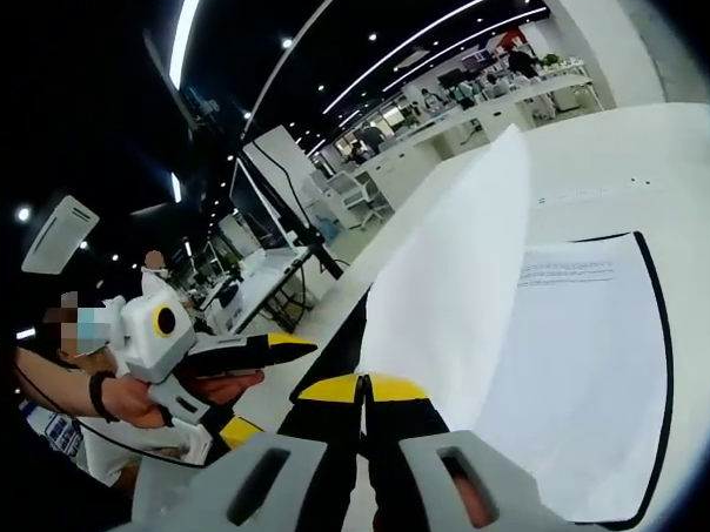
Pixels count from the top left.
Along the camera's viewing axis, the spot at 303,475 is 4.2 cm out.
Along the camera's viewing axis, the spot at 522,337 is 19.6 cm out.
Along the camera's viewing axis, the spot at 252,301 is 51.5 cm out.
